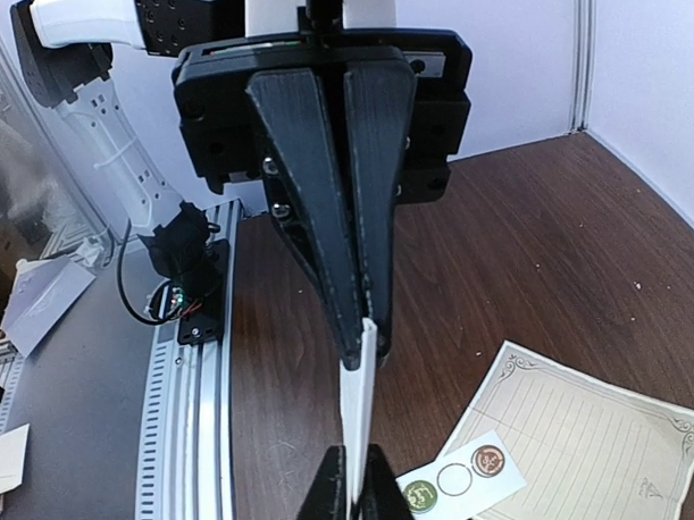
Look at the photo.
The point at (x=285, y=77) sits 0.094 meters from the camera.
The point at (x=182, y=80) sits 0.095 meters from the camera.
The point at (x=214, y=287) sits 0.534 meters from the camera.
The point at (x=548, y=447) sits 0.304 meters from the camera.
